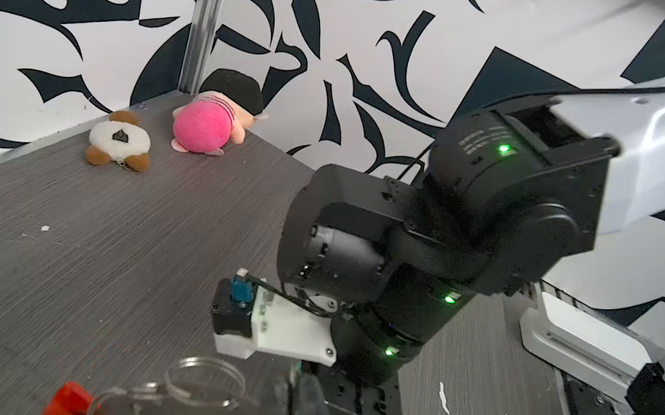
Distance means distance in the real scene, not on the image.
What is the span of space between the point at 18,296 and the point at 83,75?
0.329 m

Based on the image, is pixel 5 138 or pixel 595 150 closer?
pixel 595 150

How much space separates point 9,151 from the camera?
0.467 meters

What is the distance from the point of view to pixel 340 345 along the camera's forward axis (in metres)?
0.286

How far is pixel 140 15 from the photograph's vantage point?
22.76 inches

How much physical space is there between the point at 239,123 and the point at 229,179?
0.090 metres

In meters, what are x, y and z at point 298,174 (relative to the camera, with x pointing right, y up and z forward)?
(-0.062, 0.056, 0.692)

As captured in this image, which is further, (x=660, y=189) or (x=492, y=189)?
(x=660, y=189)

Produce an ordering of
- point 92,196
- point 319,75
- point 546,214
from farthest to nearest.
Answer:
point 319,75
point 92,196
point 546,214

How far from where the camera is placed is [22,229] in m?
0.378

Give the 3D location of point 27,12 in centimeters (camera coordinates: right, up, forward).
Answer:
(-35.2, 21.0, 40.7)

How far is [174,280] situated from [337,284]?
264 millimetres

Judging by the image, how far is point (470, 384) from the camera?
1.666 ft

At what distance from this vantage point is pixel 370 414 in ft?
0.921

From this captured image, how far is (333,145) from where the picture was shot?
0.769 meters

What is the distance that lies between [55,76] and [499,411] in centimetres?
67.3

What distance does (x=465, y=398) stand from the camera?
48.8 cm

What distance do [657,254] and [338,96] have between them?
56.3 cm

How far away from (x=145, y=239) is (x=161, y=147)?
0.189m

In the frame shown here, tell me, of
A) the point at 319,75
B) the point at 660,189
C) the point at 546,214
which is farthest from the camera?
the point at 319,75

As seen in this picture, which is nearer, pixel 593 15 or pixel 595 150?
pixel 595 150

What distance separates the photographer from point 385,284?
0.235 metres

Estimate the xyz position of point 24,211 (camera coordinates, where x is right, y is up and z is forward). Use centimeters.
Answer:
(-33.1, -0.4, 39.3)
